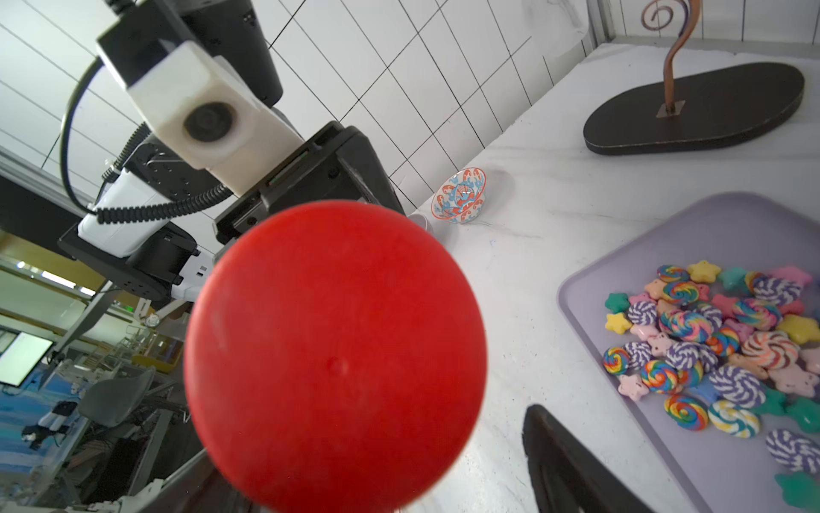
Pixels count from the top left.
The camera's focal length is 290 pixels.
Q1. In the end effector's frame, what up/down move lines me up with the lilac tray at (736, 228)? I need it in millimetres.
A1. down by 23 millimetres

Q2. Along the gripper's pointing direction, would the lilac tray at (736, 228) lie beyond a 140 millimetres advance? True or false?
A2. true

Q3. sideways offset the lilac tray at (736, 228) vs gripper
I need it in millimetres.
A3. right by 355 millimetres

